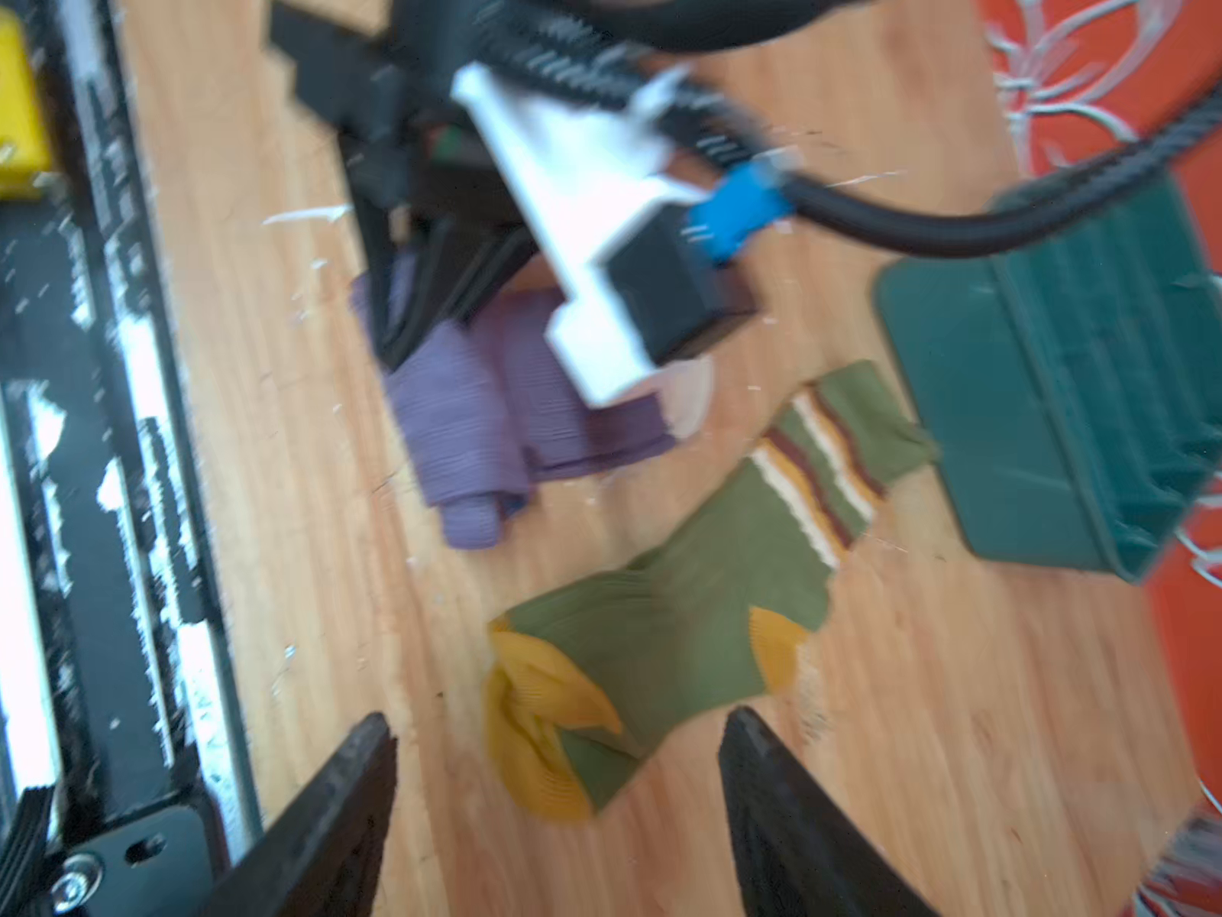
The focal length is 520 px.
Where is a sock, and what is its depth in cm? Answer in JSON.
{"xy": [666, 638], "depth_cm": 25.1}
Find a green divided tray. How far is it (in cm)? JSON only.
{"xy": [1068, 358], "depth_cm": 37.1}
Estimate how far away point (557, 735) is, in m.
0.217
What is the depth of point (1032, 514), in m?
0.330
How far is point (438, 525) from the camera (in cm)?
22.9
